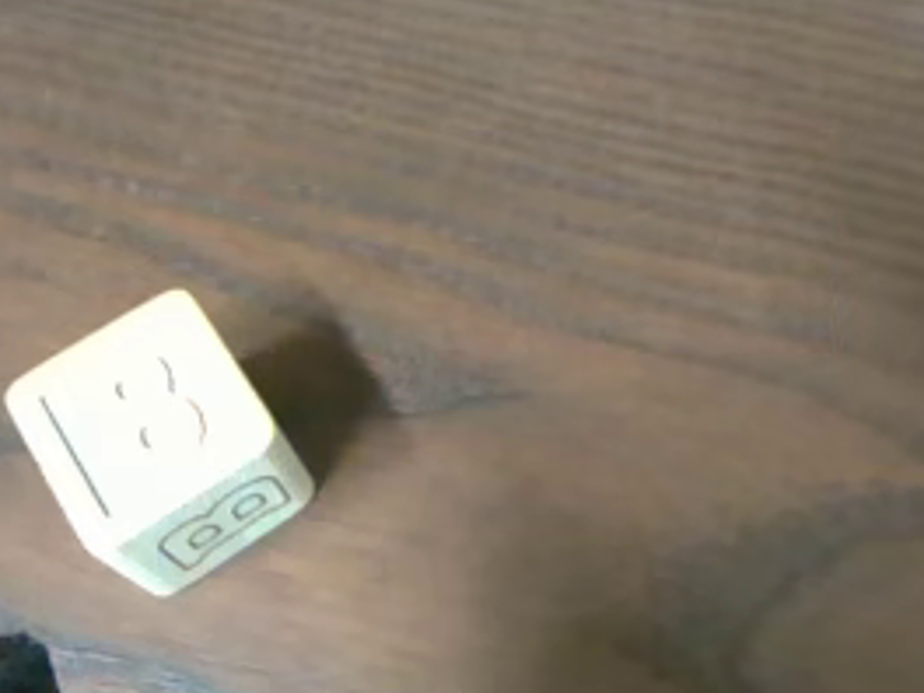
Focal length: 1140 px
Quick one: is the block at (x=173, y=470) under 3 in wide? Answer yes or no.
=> Yes
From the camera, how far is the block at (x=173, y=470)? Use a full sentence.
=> From the viewpoint of this photo, the block at (x=173, y=470) is 15.8 cm away.
